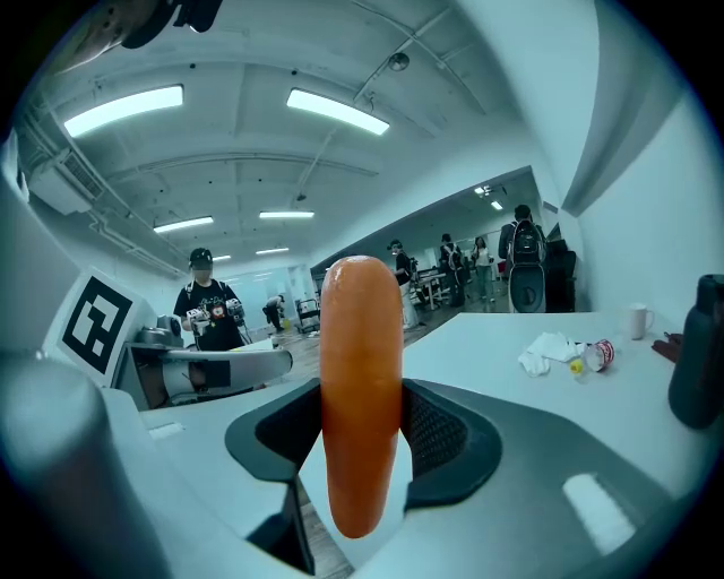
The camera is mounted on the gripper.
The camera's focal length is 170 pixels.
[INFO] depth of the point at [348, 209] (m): 4.31
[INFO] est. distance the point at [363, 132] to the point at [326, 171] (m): 1.12
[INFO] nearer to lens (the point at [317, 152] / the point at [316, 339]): point at [317, 152]
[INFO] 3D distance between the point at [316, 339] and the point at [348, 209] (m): 3.36
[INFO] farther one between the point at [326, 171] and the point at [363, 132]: point at [326, 171]
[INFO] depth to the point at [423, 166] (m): 2.47
